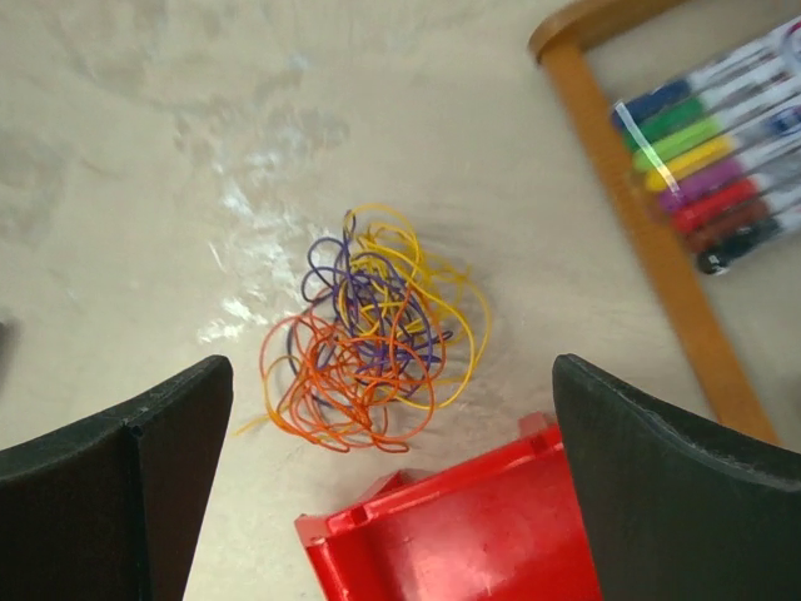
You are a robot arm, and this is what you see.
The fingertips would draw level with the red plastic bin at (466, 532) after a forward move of 0.015 m.
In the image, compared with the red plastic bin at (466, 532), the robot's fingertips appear higher.
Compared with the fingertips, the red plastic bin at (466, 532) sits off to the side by 0.042 m to the right.
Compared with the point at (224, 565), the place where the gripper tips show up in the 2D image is higher.
